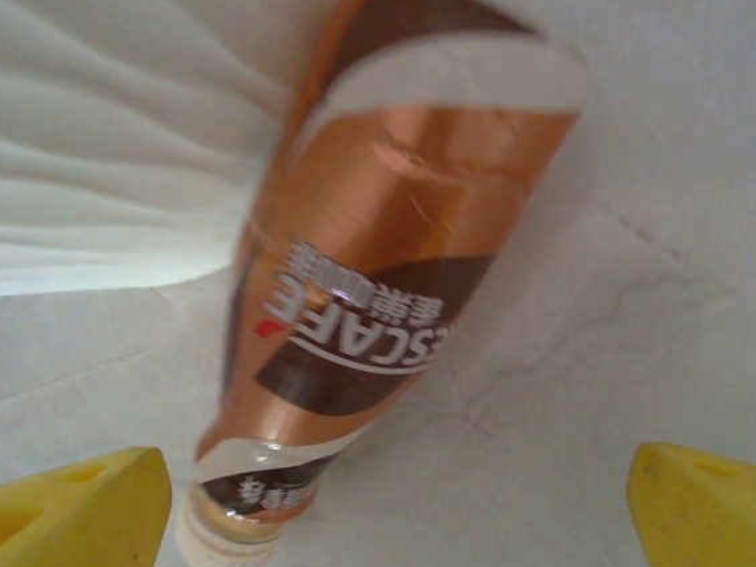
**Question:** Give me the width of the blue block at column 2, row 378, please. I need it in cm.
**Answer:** Not in the image

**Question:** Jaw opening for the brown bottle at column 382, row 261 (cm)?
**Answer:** 5.1 centimeters

